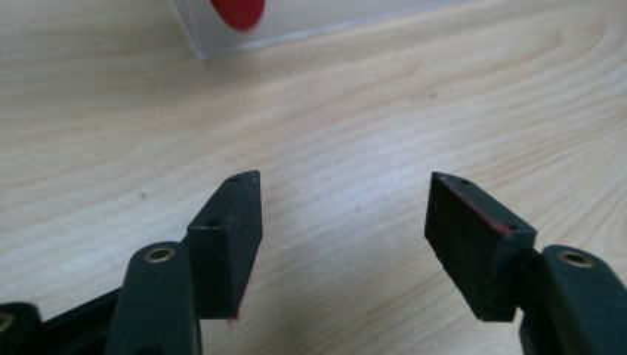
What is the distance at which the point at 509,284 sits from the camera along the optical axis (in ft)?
0.257

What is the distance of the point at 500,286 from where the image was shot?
7.8 centimetres

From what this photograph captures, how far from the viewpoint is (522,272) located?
76 millimetres

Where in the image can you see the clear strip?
[311, 22]

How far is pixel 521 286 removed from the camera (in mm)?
77

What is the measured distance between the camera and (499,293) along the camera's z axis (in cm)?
7.9

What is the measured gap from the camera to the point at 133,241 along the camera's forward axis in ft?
0.451

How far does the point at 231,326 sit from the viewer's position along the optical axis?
0.136 m
